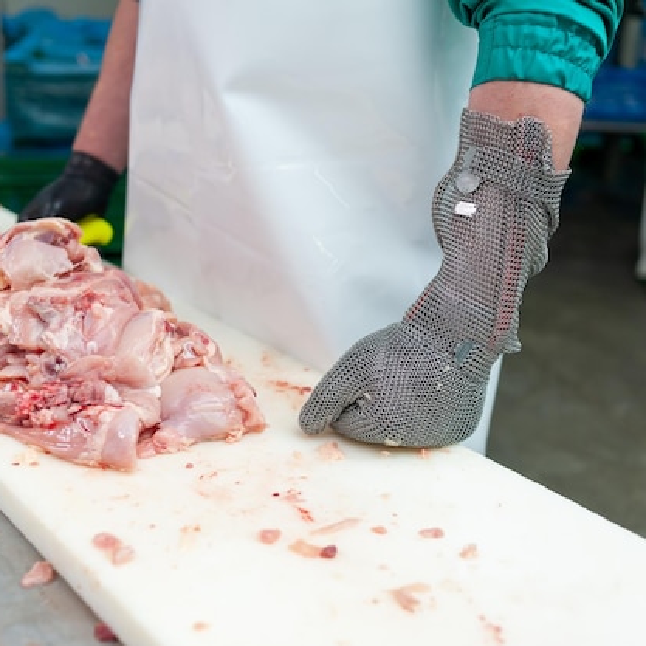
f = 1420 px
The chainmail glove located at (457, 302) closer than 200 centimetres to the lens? Yes
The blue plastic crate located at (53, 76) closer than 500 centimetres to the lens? Yes
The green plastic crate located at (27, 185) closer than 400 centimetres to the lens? Yes
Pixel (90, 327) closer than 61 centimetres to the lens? No
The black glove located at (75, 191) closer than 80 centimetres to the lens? No
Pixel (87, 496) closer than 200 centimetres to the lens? Yes
